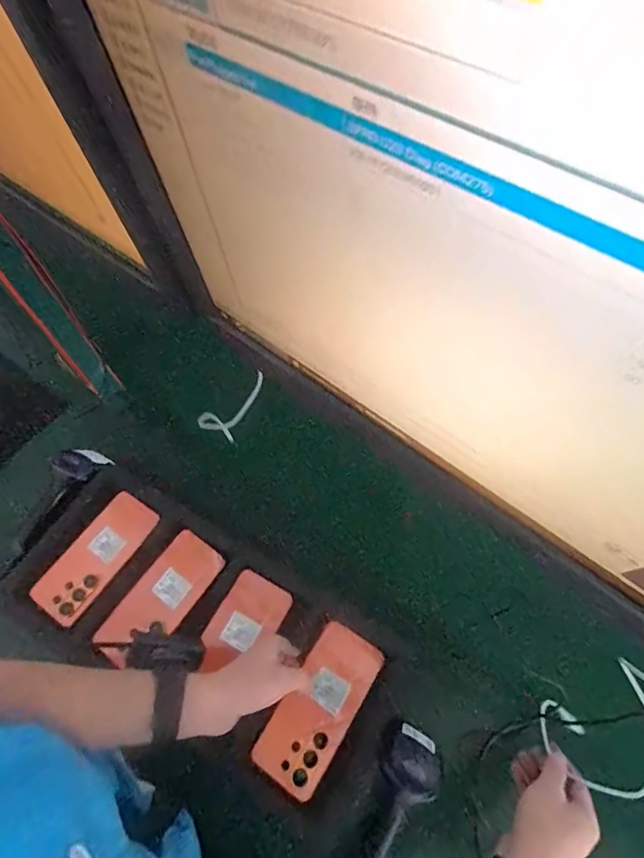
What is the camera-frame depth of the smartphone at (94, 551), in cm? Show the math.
Edges: (143, 503), (46, 613)
Real size across the line of sight ≈ 19.3 cm
Apparent size = √((143 − 46)² + (613 − 503)²) = 147 px
Focal length ≈ 460 px
Depth = focal length × real size ÷ apparent size = 460 × 19.3 ÷ 147 = 60.4 cm
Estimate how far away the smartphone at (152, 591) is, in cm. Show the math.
Edges: (210, 545), (110, 661)
Real size across the line of sight ≈ 19.1 cm
Apparent size = √((210 − 110)² + (661 − 545)²) = 153 px
Depth = focal length × real size ÷ apparent size = 460 × 19.1 ÷ 153 = 57.4 cm
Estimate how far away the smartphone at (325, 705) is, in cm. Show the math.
Edges: (361, 636), (277, 784)
Real size across the line of sight ≈ 19.1 cm
Apparent size = √((361 − 277)² + (784 − 636)²) = 170 px
Depth = focal length × real size ÷ apparent size = 460 × 19.1 ÷ 170 = 51.7 cm
